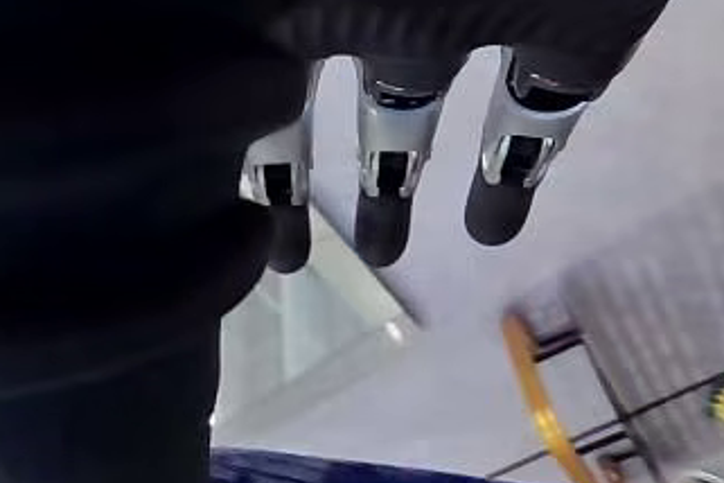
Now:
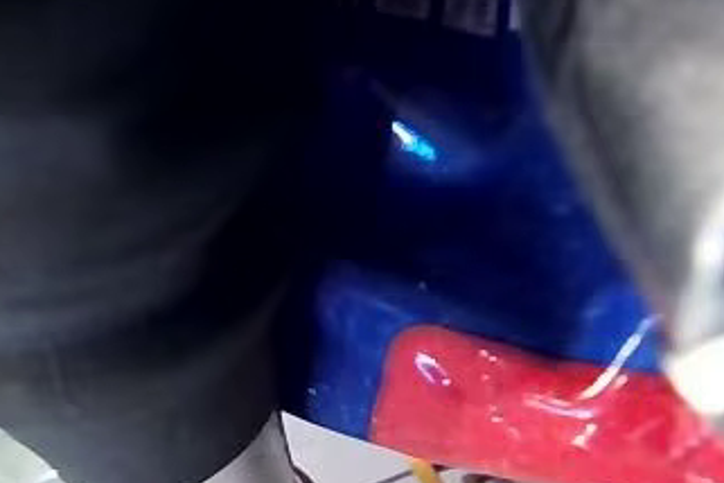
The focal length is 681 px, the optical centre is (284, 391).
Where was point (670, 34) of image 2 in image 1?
moved
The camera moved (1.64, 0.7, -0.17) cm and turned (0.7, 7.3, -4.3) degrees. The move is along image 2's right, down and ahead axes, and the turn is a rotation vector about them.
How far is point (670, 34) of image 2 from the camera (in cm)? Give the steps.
In image 1: it moved, so can't triangulate
Depth ≈ 4.6 cm
